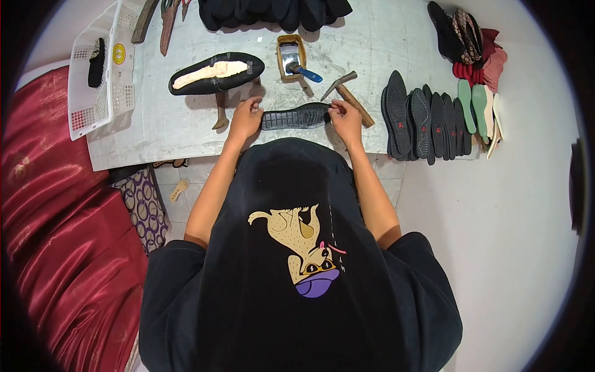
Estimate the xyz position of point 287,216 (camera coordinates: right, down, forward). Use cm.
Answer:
(-0.7, 4.3, 27.8)

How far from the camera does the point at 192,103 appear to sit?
0.513 meters

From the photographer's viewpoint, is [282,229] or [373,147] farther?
[373,147]

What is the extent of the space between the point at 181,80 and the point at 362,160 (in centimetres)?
47.5

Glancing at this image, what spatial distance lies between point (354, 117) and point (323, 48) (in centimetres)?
25.7

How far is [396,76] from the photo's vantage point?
49.7 cm

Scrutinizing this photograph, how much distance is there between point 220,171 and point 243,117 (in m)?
0.145

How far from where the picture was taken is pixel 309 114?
22.10 inches

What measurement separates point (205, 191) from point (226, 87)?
226 millimetres

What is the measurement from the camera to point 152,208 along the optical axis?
1184 mm

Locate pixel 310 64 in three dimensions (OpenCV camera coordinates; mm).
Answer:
(55, -371, 495)

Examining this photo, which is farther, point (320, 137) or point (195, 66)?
point (320, 137)

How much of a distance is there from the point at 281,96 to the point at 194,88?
26.3cm

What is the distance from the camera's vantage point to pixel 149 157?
57.1 centimetres

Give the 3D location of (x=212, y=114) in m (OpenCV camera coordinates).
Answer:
(-0.253, -0.230, 0.541)

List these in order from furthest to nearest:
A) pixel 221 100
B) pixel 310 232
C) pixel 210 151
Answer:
1. pixel 210 151
2. pixel 221 100
3. pixel 310 232

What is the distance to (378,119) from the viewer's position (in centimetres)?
57.0

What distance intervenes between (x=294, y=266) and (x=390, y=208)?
0.946ft

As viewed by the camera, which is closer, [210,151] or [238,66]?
[238,66]

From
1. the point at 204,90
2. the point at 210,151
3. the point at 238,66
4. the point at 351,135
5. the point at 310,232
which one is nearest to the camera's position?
the point at 310,232

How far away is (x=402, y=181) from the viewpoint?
1473 mm

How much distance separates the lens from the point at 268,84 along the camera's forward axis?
20.18 inches

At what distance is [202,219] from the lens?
35.2 centimetres
